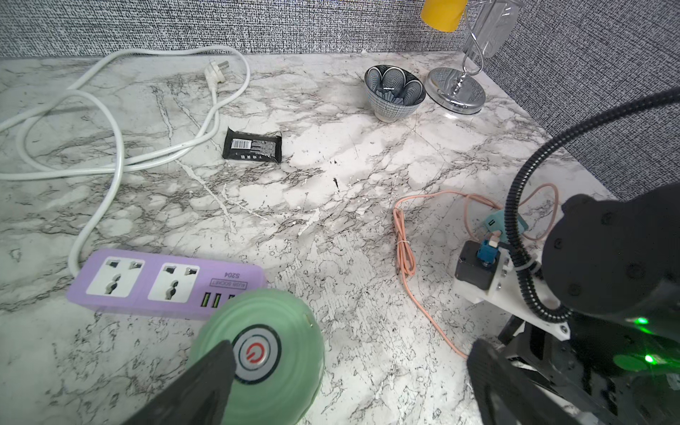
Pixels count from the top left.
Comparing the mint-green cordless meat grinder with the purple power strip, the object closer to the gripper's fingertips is the mint-green cordless meat grinder.
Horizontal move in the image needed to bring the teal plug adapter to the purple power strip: left.
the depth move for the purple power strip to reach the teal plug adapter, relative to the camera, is farther
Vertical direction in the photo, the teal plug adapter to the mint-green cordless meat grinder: down.
